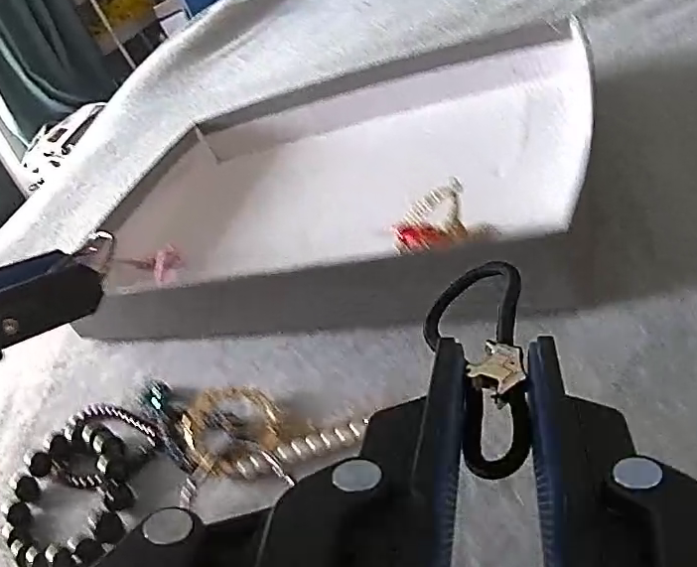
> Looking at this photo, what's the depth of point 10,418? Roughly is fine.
about 324 millimetres
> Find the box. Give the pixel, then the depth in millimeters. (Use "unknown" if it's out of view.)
340,271, 221 millimetres
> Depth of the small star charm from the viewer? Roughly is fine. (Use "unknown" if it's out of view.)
about 118 millimetres
